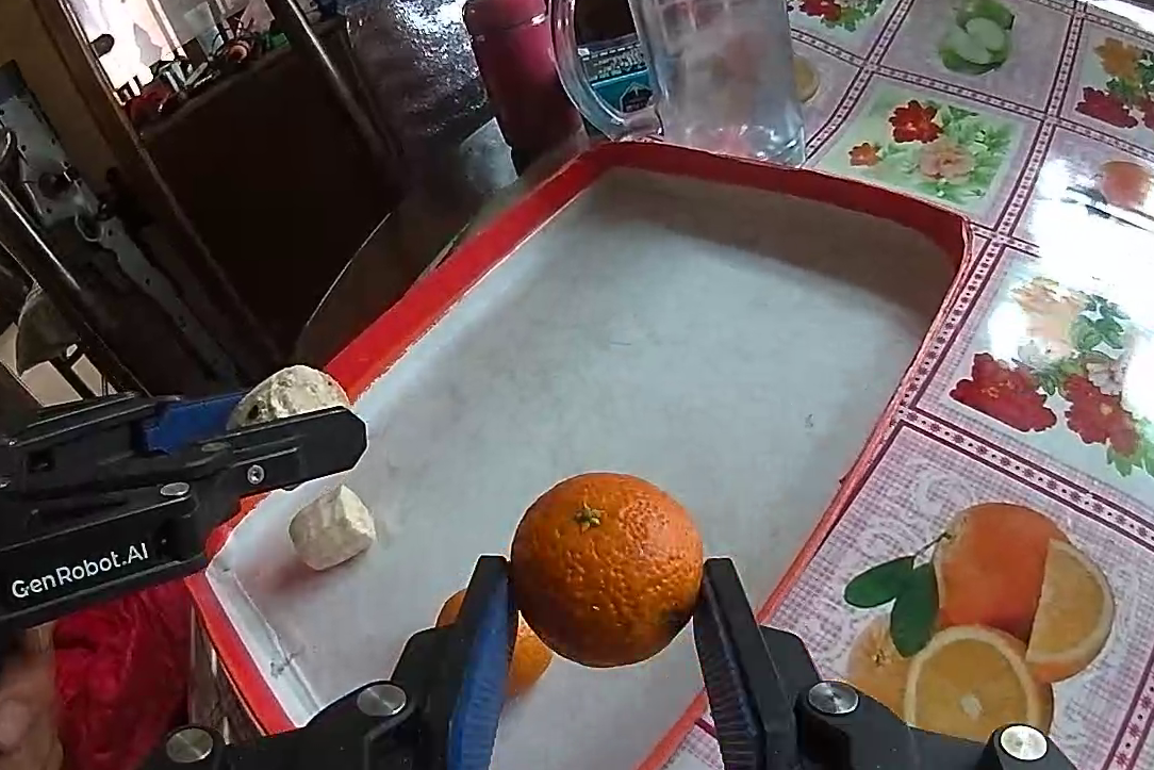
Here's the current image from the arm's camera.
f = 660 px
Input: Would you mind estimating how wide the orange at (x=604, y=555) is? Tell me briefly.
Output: 3.3 centimetres wide.
